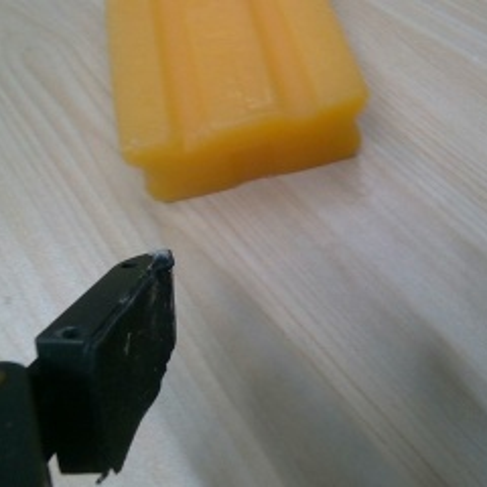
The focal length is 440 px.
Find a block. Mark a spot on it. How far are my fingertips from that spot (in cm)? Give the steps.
Where the fingertips would meet: at (326, 268), depth ≈ 11.2 cm
Block: at (232, 86), depth ≈ 12.4 cm
Ahead = object depth − fingertip depth = 12.4 − 11.2 = 1.2 cm
Right of the fingertips ≈ -2.5 cm
Down from the fingertips ≈ -5.1 cm
Total distance = √(ahead² + right² + down²) = √(1.2² + (-2.5)² + (-5.1)²) = 5.8 cm
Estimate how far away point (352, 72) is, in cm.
12.4
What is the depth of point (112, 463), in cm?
6.8
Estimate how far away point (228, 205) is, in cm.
14.7
